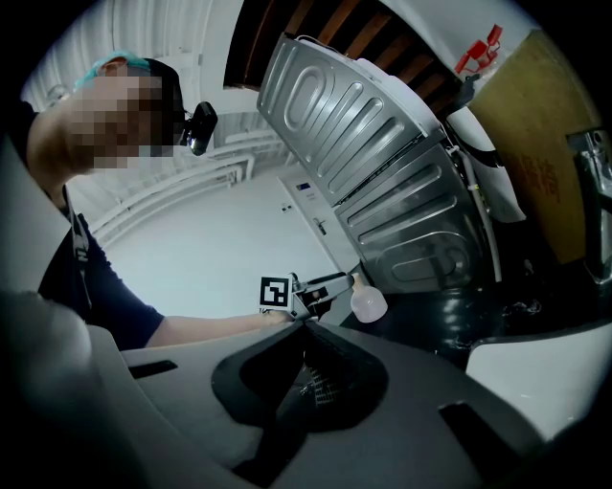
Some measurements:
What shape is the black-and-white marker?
Square
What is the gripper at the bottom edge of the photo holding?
Nothing that can be seen
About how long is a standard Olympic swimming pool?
50 metres
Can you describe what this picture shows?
A wide-angle, tilted view of a room where a person with a blurred face and dark clothing reaches toward a gripper device with a square black-and-white marker, near a pale bottle, a dark surface and large ribbed metal panels.
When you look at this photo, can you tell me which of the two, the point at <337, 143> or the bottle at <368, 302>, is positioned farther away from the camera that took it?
the point at <337, 143>
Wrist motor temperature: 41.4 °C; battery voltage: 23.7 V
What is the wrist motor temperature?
41.4 °C
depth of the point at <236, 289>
163.3 cm
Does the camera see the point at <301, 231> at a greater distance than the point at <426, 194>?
yes
